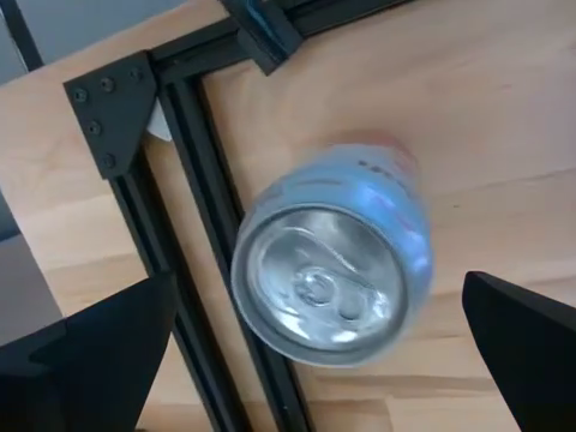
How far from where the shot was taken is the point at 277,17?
183 millimetres

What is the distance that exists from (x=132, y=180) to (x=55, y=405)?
200 millimetres

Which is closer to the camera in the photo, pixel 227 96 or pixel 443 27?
pixel 443 27

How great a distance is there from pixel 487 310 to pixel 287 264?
2.13 inches

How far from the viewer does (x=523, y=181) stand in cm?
20.4

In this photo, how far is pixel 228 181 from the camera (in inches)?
9.55

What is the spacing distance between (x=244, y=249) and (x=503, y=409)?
0.23 metres

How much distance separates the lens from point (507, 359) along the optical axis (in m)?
0.09

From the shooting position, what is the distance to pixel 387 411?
276 millimetres

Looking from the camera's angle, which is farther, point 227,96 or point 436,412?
point 436,412

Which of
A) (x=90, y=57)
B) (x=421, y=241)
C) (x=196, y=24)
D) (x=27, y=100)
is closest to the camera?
(x=421, y=241)

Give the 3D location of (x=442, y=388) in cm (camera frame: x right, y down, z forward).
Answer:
(10.3, 11.5, 25.8)

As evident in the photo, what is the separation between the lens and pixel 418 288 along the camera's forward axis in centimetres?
11.4

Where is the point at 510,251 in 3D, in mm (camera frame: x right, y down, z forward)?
(124, 20, 217)

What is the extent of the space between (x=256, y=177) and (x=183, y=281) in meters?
0.09

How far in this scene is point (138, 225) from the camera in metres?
0.25

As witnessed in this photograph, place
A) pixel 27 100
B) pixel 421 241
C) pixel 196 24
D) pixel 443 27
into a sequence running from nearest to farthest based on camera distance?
1. pixel 421 241
2. pixel 443 27
3. pixel 196 24
4. pixel 27 100

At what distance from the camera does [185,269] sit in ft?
0.89

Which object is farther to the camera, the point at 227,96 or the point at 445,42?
the point at 227,96

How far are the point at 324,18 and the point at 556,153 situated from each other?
13.3 cm

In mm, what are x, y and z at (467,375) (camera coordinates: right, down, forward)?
(115, 103, 250)

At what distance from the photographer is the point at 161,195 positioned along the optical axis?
0.853 ft

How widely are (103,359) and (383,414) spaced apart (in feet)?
0.84
